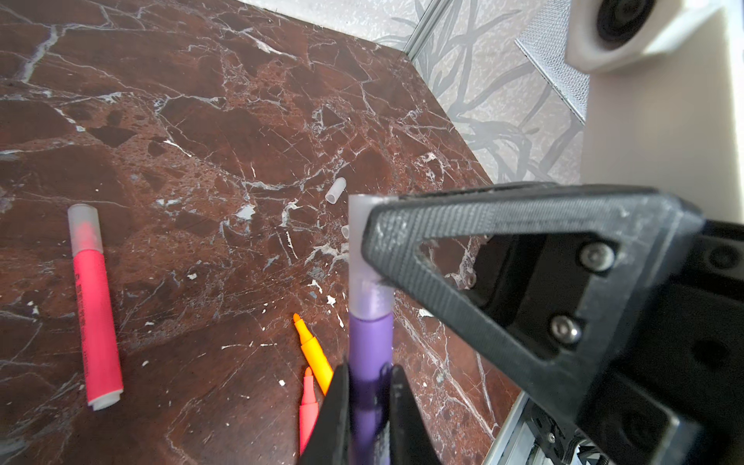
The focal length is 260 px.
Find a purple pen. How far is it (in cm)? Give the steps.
Position in the image: (370, 296)
Edge pixels: (349, 329), (392, 330)
Size in the image = √((392 − 349)² + (330 − 329)²) = 43 px
Real size ≈ 1.3 cm
Distance from the camera = focal length × real size ÷ size in the image = 260 × 1.3 ÷ 43 = 7.9 cm
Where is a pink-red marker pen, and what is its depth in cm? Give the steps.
Position in the image: (104, 386)
Edge pixels: (85, 204), (106, 407)
Size in the image = √((106 − 85)² + (407 − 204)²) = 204 px
Real size ≈ 13.6 cm
Distance from the camera = focal length × real size ÷ size in the image = 260 × 13.6 ÷ 204 = 17.3 cm
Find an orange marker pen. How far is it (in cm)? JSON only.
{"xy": [311, 346], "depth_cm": 23.3}
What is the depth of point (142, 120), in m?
0.260
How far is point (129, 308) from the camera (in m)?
0.192
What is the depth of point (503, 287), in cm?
10.3
